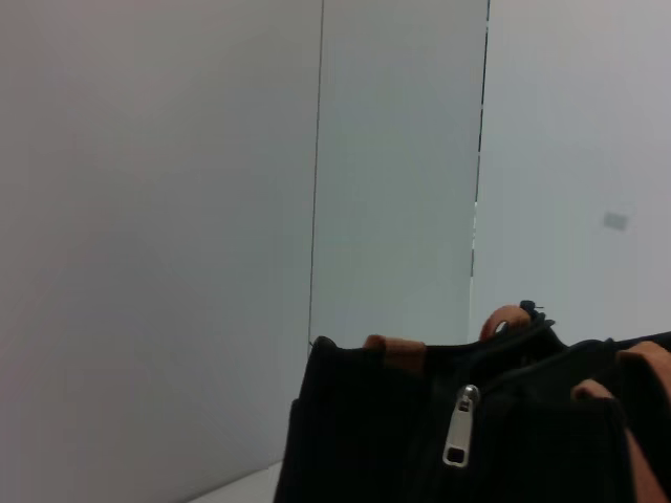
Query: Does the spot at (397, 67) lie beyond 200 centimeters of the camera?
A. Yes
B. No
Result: B
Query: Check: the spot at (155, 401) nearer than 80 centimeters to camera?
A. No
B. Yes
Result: B
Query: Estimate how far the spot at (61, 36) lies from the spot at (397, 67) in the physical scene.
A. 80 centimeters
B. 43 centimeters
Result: B
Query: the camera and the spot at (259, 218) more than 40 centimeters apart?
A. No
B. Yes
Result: B
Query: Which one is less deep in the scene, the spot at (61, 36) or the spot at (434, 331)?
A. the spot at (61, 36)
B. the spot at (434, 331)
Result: A
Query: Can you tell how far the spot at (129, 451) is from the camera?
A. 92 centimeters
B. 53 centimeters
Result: B
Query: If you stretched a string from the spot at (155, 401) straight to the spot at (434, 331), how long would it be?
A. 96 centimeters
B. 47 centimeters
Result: B
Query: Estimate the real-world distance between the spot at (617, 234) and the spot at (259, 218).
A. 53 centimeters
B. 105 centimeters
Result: A
